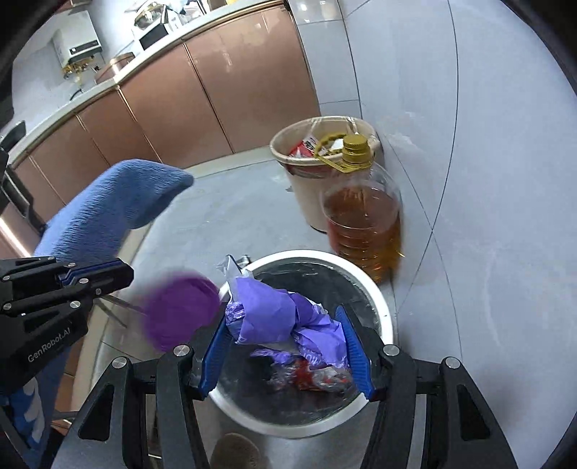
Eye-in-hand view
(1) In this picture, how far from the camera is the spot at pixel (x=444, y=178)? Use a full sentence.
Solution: In this image, the depth of the spot at pixel (x=444, y=178) is roughly 7.3 inches.
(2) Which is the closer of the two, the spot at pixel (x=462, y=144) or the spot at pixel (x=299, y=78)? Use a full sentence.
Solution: The spot at pixel (x=462, y=144) and the spot at pixel (x=299, y=78) differ in depth, and the closer of them is the spot at pixel (x=462, y=144).
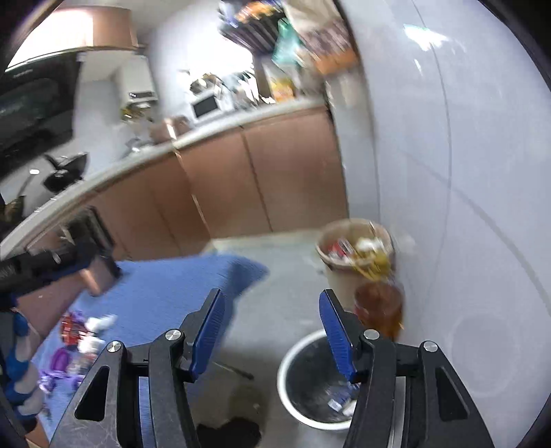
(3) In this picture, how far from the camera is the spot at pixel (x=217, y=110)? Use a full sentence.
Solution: In this image, the depth of the spot at pixel (x=217, y=110) is roughly 55.3 inches.
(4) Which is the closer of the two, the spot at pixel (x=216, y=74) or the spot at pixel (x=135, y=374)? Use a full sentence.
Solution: The spot at pixel (x=216, y=74) and the spot at pixel (x=135, y=374) differ in depth, and the closer of them is the spot at pixel (x=135, y=374).
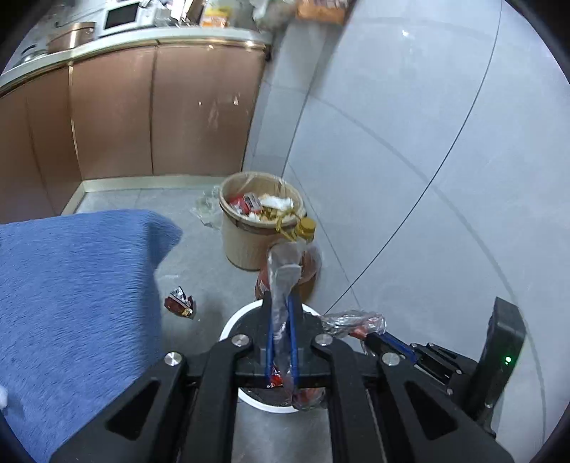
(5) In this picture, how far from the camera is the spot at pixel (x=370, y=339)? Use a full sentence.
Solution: In this image, the depth of the spot at pixel (x=370, y=339) is roughly 7.4 inches.
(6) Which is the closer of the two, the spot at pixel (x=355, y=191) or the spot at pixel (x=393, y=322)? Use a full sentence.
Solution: The spot at pixel (x=355, y=191) and the spot at pixel (x=393, y=322) differ in depth, and the closer of them is the spot at pixel (x=393, y=322).
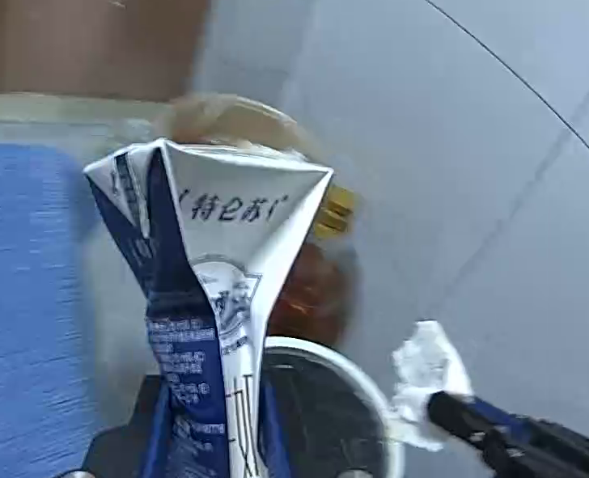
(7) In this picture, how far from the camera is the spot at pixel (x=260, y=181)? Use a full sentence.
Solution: In this image, the depth of the spot at pixel (x=260, y=181) is roughly 4.3 inches.
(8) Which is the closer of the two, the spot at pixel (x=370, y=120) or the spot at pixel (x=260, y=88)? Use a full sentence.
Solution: The spot at pixel (x=370, y=120) and the spot at pixel (x=260, y=88) differ in depth, and the closer of them is the spot at pixel (x=370, y=120).
